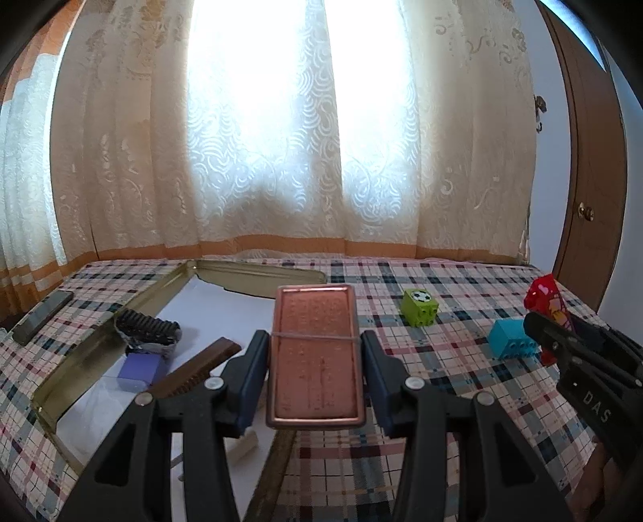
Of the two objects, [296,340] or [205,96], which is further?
[205,96]

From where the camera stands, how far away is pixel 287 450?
0.136 metres

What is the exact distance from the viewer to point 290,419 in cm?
8.6

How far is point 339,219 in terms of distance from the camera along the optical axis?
429 millimetres

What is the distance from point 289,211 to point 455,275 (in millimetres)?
328

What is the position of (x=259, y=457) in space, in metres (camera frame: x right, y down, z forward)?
(-0.037, 0.122, 0.128)

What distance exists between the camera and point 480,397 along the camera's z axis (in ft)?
0.204

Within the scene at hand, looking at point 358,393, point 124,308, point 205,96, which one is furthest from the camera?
point 205,96

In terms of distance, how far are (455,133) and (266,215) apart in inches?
15.51

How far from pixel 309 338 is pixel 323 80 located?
382 mm

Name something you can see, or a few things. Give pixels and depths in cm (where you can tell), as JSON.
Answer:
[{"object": "red brick", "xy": [544, 298]}, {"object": "purple block", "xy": [140, 367], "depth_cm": 16.3}, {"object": "blue brick", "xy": [510, 339], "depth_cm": 19.4}, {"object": "dark bar", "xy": [42, 317]}, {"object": "plaid cloth", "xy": [442, 381], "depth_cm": 19.5}, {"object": "green football brick", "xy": [420, 304], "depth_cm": 26.2}]

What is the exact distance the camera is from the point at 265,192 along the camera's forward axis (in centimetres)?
42.4

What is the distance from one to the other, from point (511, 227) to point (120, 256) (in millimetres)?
910

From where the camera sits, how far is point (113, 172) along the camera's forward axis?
1.144 ft

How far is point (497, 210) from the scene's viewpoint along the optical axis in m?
0.408

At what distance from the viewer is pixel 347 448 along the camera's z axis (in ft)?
0.467

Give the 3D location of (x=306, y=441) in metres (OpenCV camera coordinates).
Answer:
(-0.006, 0.121, 0.148)

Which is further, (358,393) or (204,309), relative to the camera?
(204,309)
